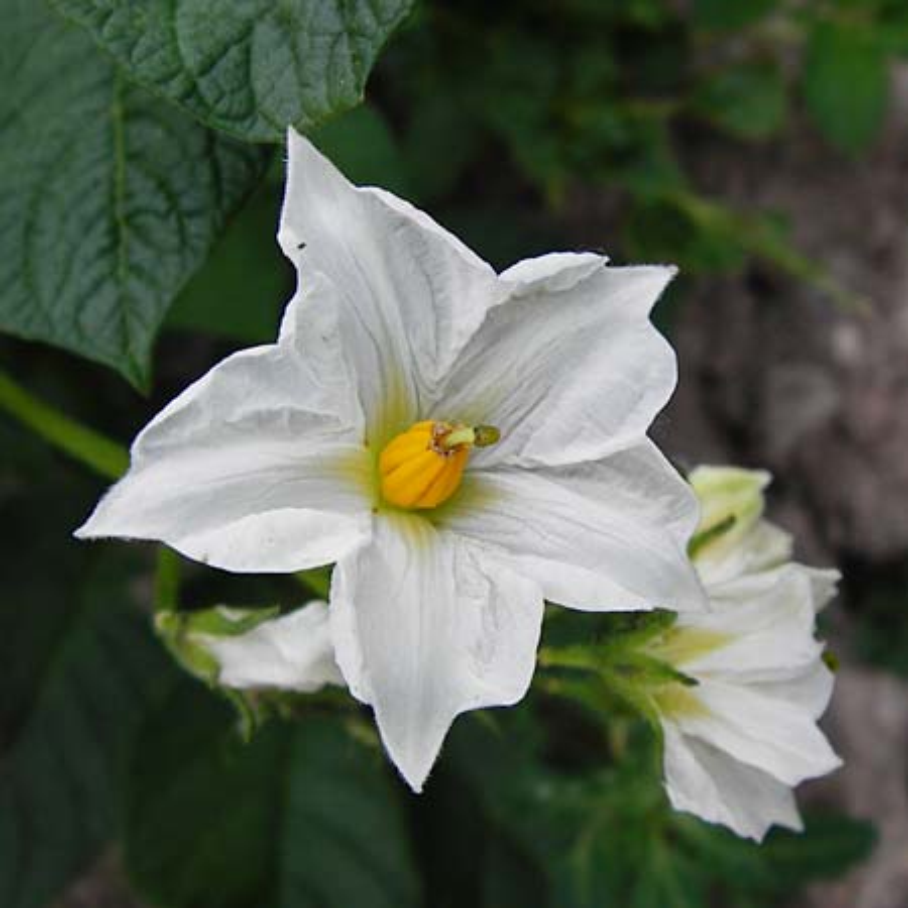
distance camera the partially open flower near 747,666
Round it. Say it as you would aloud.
six inches
